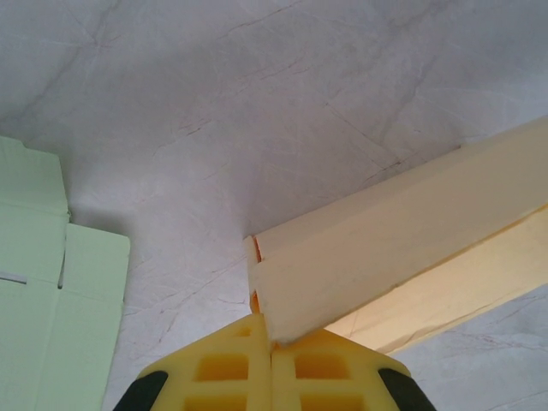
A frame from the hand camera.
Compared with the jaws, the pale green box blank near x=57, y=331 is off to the left.
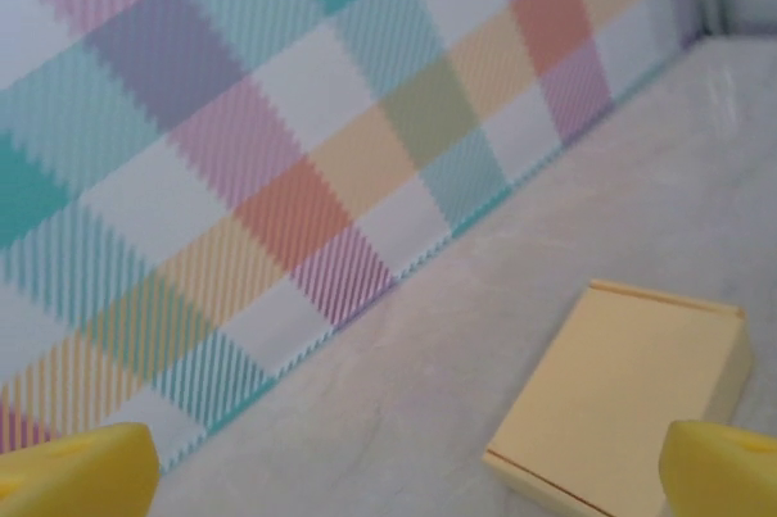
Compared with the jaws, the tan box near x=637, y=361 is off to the right.
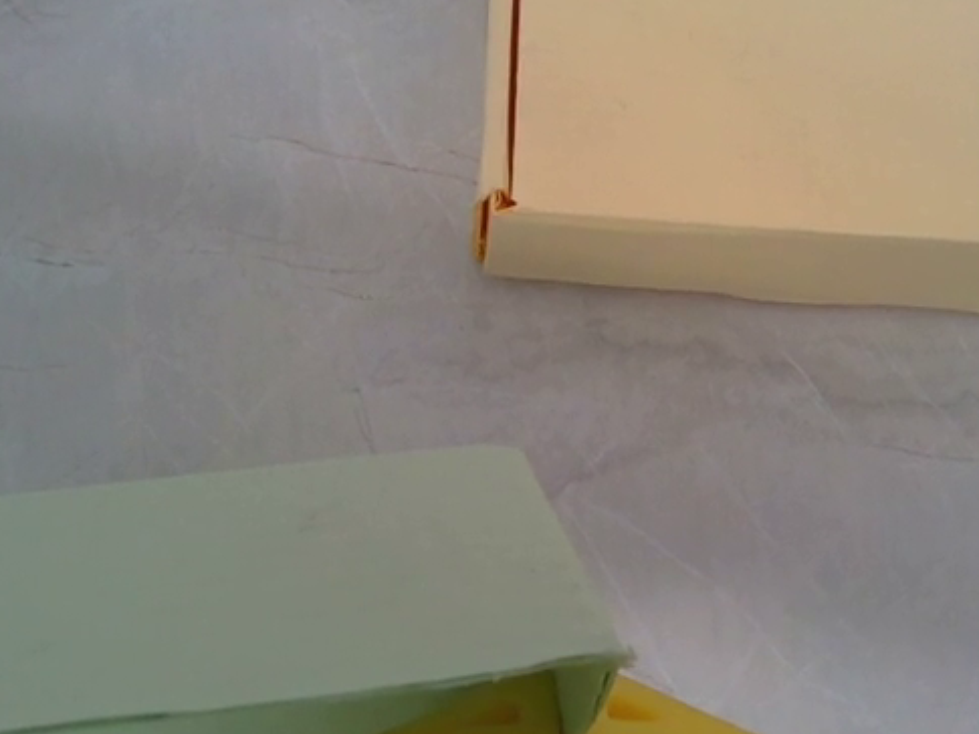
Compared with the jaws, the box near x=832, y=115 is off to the right.
